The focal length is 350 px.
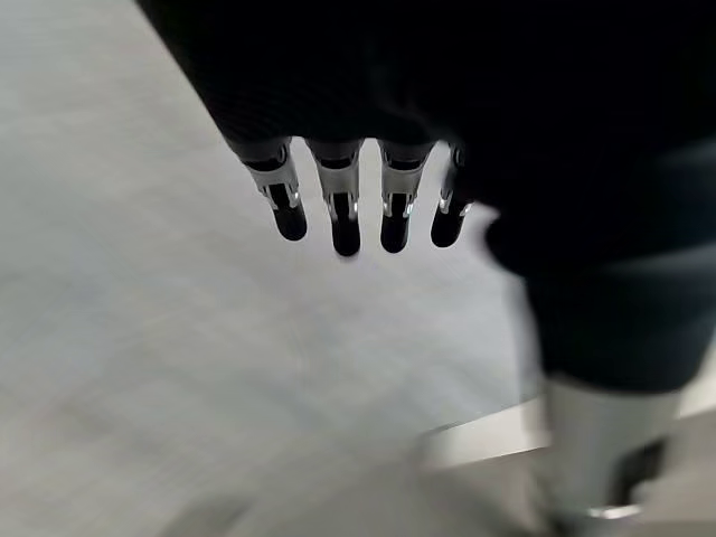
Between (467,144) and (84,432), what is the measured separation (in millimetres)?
256

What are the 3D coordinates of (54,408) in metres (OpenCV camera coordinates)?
(-0.181, 0.070, 0.203)

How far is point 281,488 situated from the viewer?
0.232 meters

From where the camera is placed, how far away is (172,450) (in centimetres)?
21.8

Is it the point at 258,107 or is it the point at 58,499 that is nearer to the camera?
the point at 258,107

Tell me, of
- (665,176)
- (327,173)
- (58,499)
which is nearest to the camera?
(665,176)

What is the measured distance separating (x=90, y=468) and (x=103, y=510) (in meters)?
0.025

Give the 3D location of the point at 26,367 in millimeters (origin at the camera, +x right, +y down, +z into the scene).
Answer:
(-199, 46, 204)

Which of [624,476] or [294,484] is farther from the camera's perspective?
[294,484]

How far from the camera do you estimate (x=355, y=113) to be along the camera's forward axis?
67 mm

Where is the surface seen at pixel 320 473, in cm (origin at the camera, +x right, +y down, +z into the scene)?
(-3.1, 12.8, 24.3)

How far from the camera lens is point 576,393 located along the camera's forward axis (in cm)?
12.1

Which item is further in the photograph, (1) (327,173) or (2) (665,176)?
(1) (327,173)

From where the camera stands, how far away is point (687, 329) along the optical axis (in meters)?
0.090

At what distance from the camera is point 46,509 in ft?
0.614

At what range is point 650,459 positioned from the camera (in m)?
0.138

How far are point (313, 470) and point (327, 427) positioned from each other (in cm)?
2.8

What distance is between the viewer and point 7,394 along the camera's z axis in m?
0.197

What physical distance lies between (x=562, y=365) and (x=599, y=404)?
20 mm

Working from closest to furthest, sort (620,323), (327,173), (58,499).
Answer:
(620,323) < (327,173) < (58,499)

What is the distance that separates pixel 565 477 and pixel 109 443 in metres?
0.248

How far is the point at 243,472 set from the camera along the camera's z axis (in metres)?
0.227
